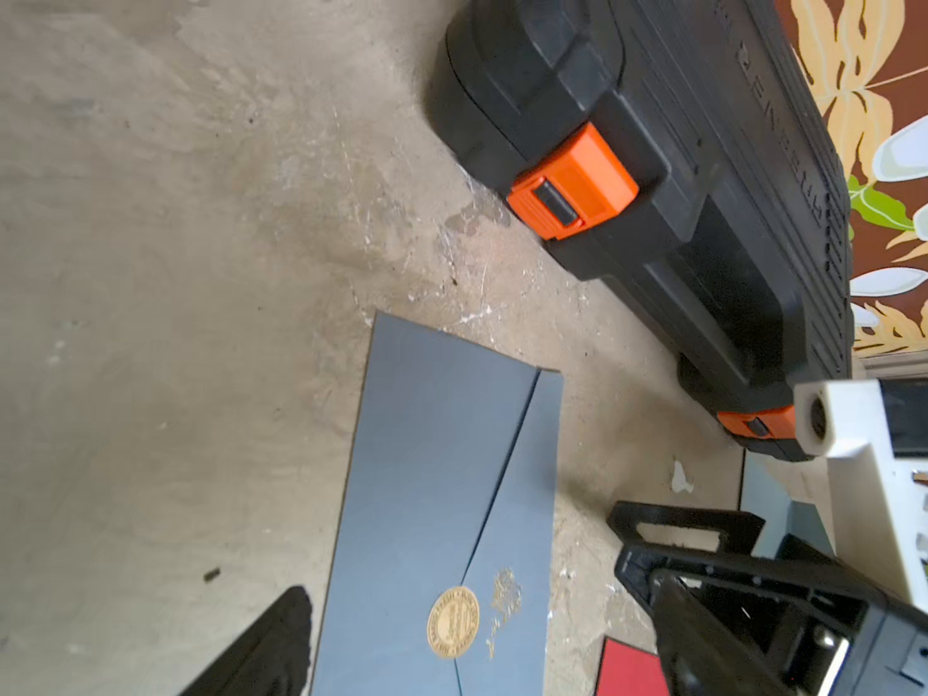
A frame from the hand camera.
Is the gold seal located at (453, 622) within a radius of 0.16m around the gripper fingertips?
yep

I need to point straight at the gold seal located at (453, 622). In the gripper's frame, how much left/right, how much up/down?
0.015m left and 0.078m down

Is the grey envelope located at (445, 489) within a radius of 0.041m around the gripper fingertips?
nope

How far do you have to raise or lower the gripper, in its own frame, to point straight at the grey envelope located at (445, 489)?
0.036m down

